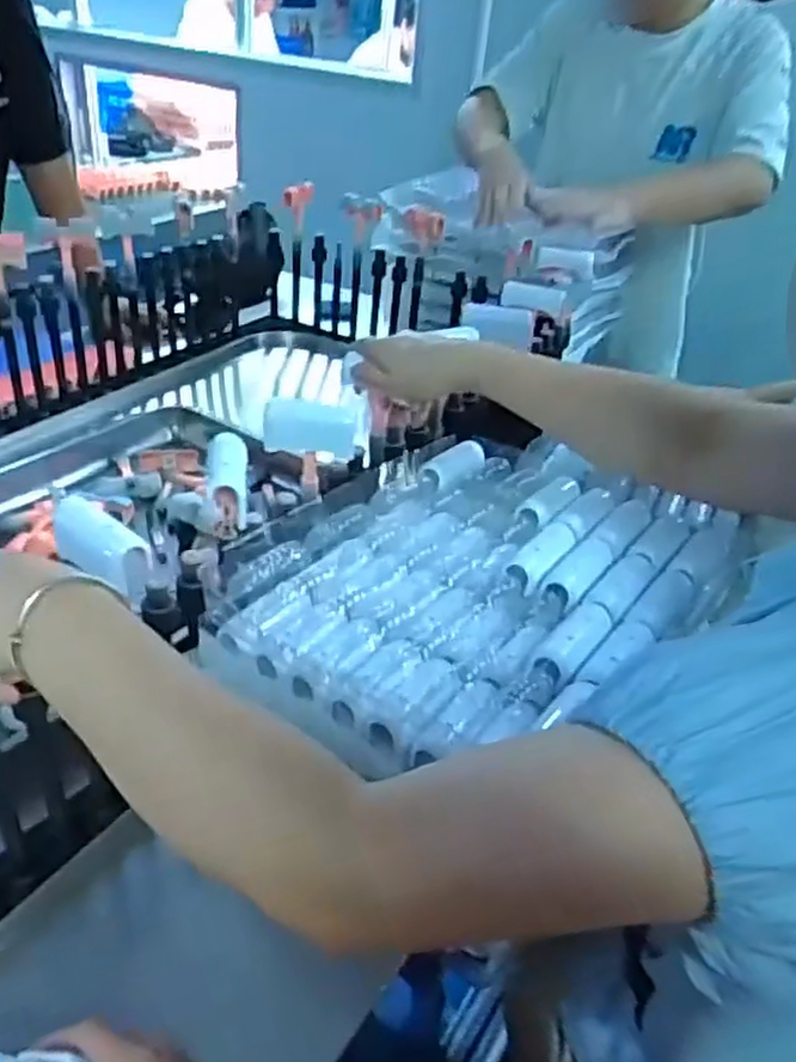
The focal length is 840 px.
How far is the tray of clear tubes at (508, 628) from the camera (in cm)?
62.4
